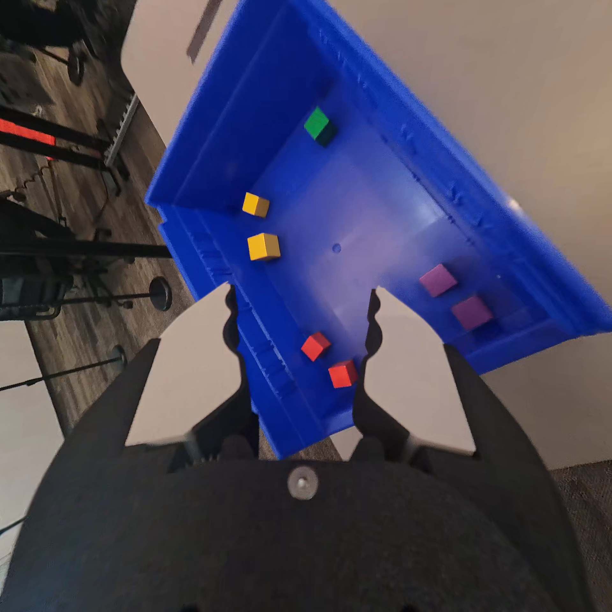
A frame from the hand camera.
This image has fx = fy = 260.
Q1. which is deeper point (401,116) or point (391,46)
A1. point (391,46)

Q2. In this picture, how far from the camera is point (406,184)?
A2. 222 mm

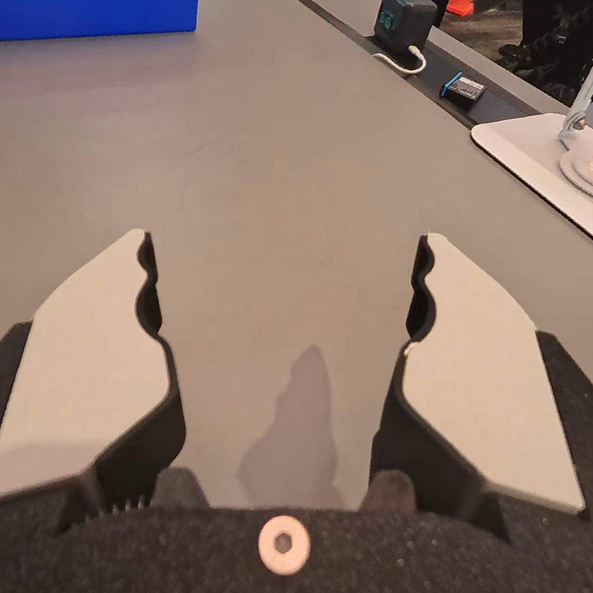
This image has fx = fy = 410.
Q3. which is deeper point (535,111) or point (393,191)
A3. point (535,111)

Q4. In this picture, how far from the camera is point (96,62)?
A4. 393 mm

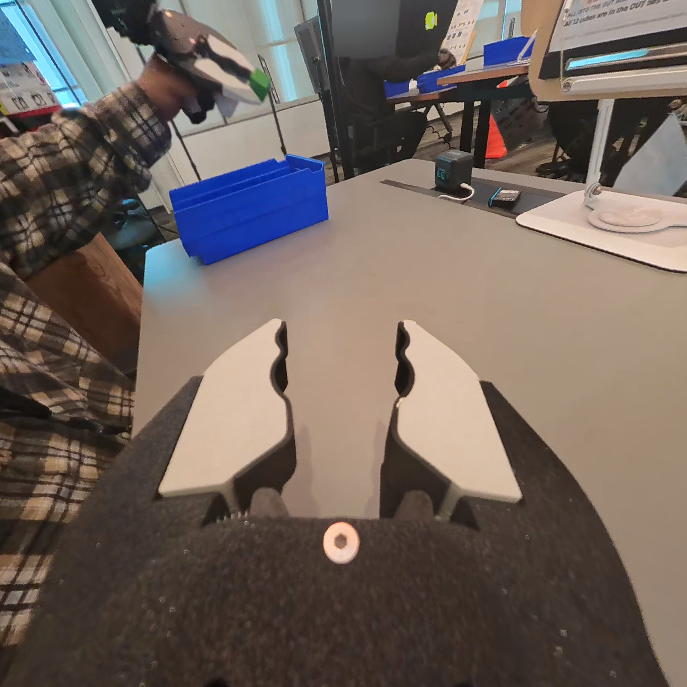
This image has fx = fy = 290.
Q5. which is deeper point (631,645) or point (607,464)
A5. point (607,464)

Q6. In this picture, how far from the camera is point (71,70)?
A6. 3165 mm

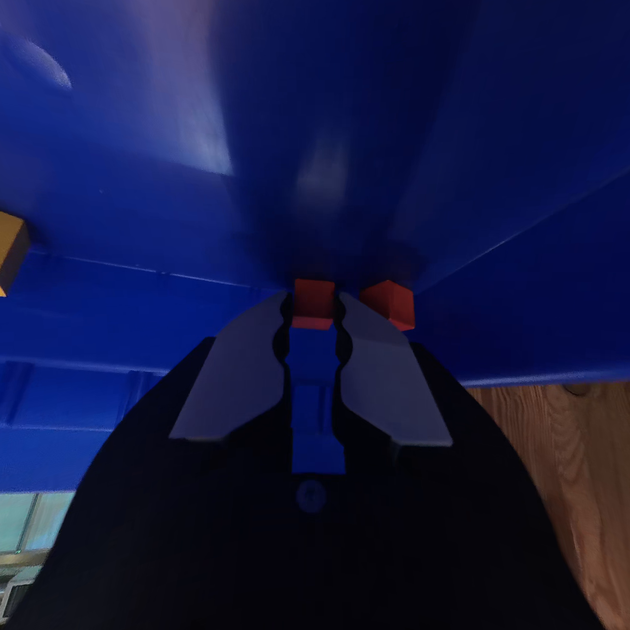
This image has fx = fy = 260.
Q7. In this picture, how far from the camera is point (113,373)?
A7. 122 mm

